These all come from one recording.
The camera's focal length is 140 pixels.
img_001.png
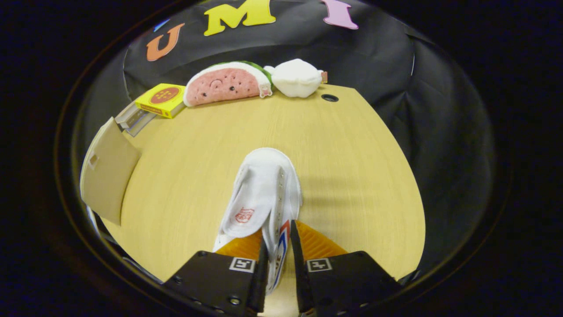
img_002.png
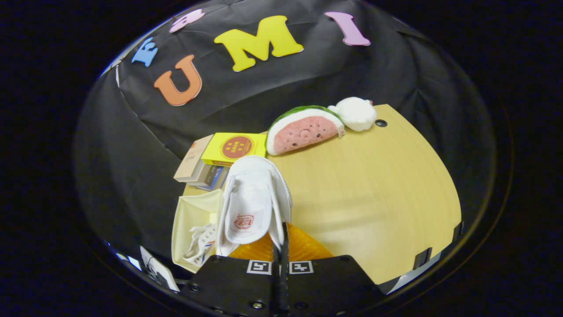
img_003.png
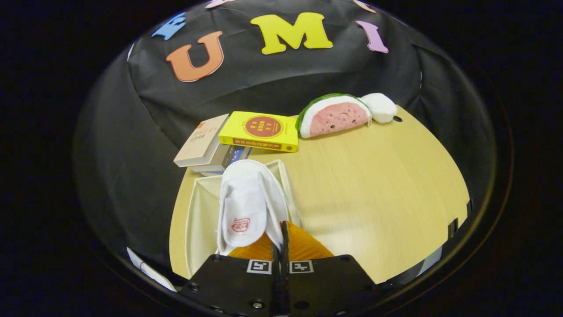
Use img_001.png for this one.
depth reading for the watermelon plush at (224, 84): 32cm
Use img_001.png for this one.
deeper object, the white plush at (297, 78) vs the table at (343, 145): The white plush
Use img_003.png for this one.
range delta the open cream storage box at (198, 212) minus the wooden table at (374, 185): -10cm
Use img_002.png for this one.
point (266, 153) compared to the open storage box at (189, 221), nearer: The open storage box at (189, 221)
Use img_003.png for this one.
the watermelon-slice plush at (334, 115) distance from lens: 44cm
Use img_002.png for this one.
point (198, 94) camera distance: 57cm
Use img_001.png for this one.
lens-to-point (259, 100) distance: 40cm
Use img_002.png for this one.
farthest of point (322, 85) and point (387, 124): Point (322, 85)
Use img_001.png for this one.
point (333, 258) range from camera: 6cm
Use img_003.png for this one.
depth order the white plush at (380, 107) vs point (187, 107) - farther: Point (187, 107)
